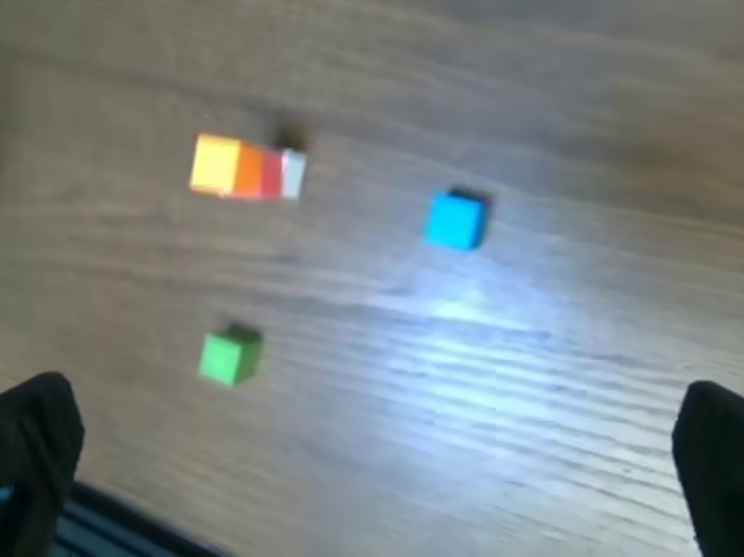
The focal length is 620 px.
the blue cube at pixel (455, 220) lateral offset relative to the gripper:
right 0.040 metres
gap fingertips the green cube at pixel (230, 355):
0.299 metres
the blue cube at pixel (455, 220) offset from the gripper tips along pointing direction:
0.221 metres
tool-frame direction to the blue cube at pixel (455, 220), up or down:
down
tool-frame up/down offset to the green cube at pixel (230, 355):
down 0.178 metres
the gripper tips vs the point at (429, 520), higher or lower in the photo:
higher
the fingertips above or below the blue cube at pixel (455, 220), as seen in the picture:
below
